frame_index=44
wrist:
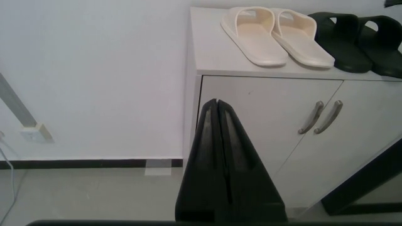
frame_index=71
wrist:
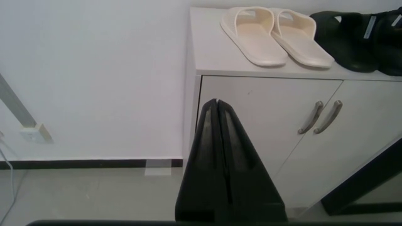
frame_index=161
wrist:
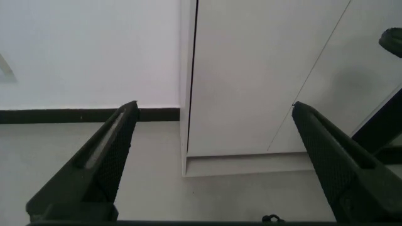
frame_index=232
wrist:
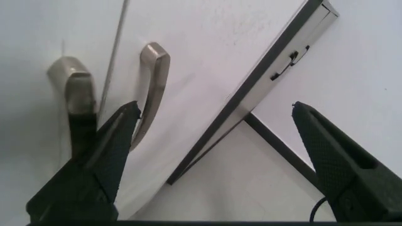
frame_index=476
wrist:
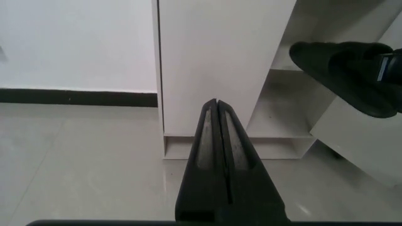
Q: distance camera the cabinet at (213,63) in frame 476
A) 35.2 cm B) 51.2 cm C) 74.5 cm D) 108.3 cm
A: A)
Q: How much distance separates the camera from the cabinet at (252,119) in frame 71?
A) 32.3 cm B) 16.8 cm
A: A)
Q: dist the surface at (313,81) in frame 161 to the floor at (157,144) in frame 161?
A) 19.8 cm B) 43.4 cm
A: B)
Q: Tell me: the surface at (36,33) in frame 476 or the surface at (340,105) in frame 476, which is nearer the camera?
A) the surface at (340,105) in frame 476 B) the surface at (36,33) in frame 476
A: A)
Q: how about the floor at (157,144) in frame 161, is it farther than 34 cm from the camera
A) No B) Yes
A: B)
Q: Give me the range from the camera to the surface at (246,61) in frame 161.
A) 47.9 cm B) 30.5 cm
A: B)
